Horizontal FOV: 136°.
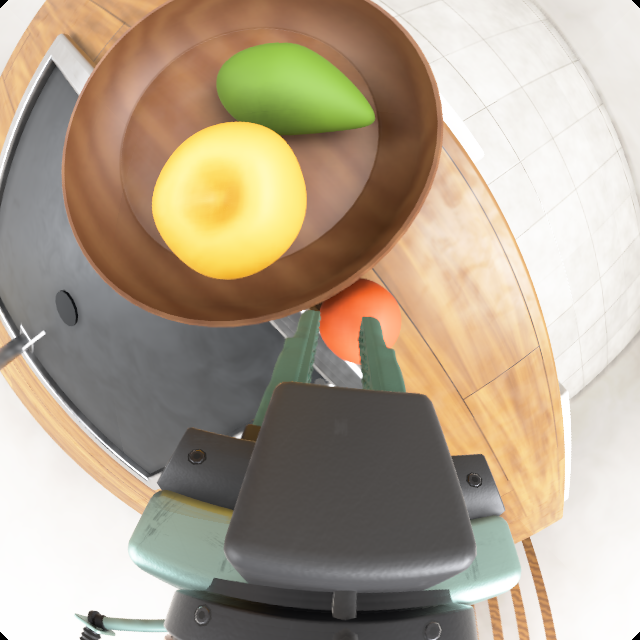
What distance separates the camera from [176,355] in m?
0.34

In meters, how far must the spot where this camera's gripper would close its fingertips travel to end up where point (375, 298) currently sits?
0.05

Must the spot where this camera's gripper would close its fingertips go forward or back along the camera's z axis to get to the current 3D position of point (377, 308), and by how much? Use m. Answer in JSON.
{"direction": "forward", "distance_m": 0.027}

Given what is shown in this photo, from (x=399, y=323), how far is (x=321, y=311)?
0.212ft

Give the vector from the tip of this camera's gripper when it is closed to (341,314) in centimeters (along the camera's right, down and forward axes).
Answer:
(0.4, -0.8, 3.4)

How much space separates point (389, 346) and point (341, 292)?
58 mm

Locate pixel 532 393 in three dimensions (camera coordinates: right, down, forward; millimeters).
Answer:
(344, 119, 330)

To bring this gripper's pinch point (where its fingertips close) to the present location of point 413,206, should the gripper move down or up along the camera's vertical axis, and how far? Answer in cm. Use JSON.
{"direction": "up", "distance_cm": 8.8}

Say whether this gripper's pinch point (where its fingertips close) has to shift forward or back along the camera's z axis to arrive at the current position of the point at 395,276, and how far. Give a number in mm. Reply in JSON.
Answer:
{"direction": "forward", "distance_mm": 108}

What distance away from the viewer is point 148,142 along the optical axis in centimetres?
19.6

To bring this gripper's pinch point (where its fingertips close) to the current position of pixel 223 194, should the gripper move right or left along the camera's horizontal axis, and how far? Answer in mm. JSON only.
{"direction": "left", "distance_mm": 63}

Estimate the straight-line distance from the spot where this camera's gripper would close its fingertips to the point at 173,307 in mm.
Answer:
147

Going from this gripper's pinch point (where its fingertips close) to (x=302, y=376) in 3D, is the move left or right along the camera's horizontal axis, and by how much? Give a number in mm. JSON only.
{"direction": "left", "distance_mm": 19}

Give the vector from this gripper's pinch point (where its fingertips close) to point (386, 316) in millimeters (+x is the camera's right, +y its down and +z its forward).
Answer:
(37, -6, 29)

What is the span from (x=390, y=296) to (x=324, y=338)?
6.4cm

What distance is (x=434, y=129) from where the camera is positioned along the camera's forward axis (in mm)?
159

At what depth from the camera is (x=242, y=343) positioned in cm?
32.0

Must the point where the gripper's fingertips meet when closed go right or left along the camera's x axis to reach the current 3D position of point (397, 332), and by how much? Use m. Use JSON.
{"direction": "right", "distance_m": 0.051}

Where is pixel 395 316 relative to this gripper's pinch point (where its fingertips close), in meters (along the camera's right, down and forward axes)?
(0.047, -0.006, 0.036)

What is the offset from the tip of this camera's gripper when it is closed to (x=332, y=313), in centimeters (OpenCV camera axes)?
(-0.3, -0.9, 4.0)
